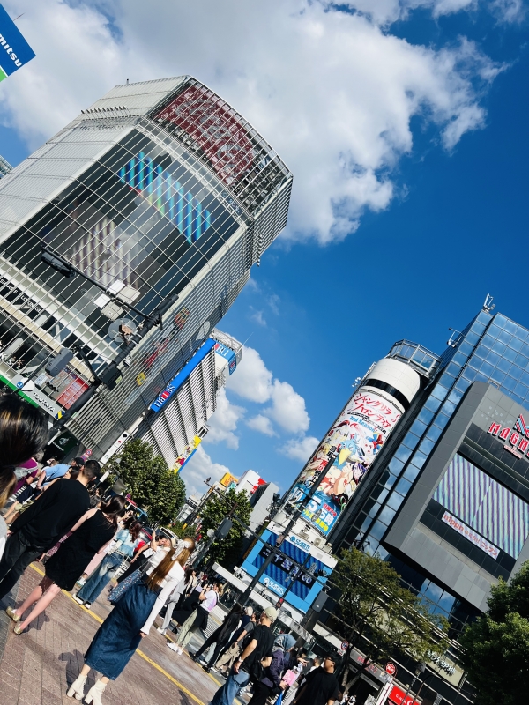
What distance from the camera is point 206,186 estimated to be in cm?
5462

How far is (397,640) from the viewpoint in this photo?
94.5ft

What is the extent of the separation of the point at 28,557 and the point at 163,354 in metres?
55.4

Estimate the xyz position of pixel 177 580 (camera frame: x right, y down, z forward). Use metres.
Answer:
(-1.03, 2.70, 5.89)

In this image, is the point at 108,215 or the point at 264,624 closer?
the point at 264,624

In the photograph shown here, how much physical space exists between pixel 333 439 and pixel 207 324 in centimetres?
2321

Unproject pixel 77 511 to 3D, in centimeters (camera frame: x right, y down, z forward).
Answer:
(-203, 172, 539)

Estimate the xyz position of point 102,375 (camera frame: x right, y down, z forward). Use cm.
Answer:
(-521, 75, 1605)

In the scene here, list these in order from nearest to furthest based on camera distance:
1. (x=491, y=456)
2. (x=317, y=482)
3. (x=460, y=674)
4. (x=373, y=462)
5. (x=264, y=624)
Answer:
(x=264, y=624)
(x=317, y=482)
(x=460, y=674)
(x=491, y=456)
(x=373, y=462)

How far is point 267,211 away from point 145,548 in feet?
181

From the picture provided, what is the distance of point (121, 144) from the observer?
53250 millimetres

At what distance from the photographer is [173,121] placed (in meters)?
56.7

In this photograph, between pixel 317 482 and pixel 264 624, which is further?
pixel 317 482

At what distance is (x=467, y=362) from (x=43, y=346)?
4300 centimetres

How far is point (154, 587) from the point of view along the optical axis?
225 inches

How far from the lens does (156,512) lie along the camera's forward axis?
56.3 metres

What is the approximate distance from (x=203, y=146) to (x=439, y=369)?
37426 millimetres

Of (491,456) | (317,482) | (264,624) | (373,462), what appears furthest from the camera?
(373,462)

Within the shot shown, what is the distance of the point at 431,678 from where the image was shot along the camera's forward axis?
36.6 meters

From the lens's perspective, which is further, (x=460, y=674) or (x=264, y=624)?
(x=460, y=674)

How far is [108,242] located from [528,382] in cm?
4548

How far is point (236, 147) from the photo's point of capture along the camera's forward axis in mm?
59500

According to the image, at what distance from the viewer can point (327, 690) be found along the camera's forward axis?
7.15 m
